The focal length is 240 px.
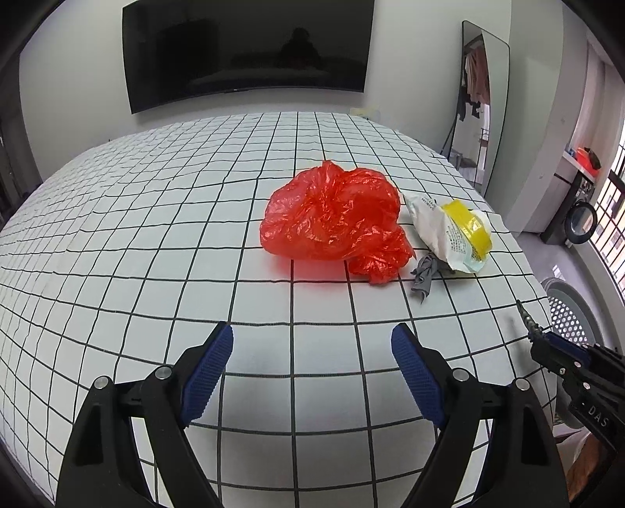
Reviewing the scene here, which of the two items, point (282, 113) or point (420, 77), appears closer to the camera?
point (282, 113)

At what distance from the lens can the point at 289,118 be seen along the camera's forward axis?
20.14 inches

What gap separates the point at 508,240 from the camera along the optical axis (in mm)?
253

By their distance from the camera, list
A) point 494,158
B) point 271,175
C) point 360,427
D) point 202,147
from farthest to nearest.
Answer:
point 494,158 > point 202,147 > point 271,175 > point 360,427

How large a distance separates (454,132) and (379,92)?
0.511 m

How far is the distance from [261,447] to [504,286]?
269 mm

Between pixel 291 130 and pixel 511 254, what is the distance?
0.453 meters

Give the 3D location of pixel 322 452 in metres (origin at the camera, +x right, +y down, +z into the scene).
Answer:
(0.006, 0.113, 0.109)

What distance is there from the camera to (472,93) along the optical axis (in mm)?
926

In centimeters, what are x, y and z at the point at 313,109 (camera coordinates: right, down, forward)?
(0.7, -87.4, 118.2)

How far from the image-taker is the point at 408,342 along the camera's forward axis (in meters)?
0.093

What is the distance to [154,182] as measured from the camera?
0.298m

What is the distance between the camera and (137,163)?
0.354 metres

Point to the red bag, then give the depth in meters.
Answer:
(335,218), 0.157 meters

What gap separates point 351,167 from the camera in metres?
0.335

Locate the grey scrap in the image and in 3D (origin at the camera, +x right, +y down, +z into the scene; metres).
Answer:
[423,271], at (0.095, 0.008, 0.189)

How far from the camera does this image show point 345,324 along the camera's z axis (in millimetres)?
169

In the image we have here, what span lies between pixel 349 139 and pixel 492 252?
332mm

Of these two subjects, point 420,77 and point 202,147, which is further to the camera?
point 420,77

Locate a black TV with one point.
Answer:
(245, 51)

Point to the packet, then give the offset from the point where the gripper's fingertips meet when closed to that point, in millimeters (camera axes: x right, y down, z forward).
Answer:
(445, 231), offset (115, -61, 51)
